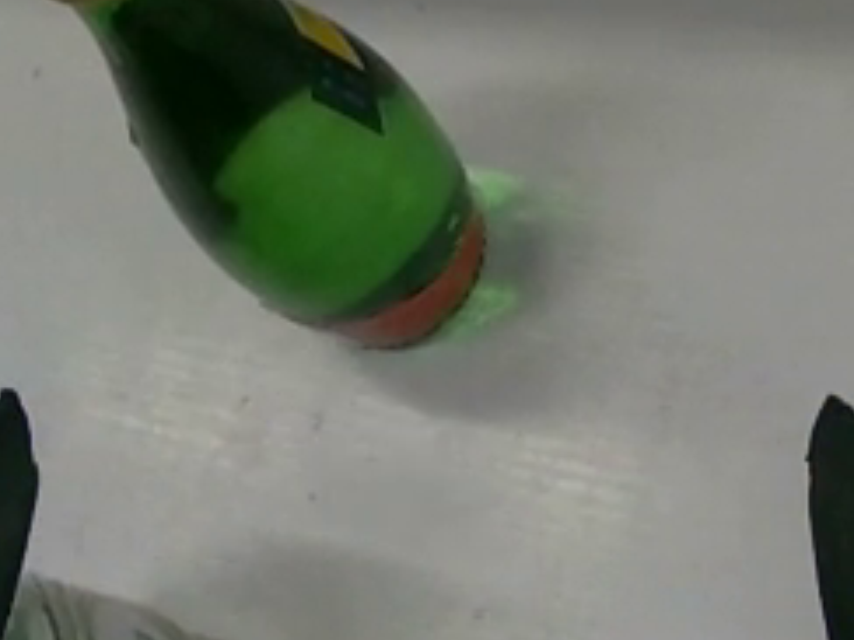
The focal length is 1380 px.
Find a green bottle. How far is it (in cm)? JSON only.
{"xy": [299, 155], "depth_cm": 30.3}
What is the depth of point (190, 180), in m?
0.304
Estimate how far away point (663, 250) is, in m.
0.388
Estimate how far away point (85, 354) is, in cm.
43.1
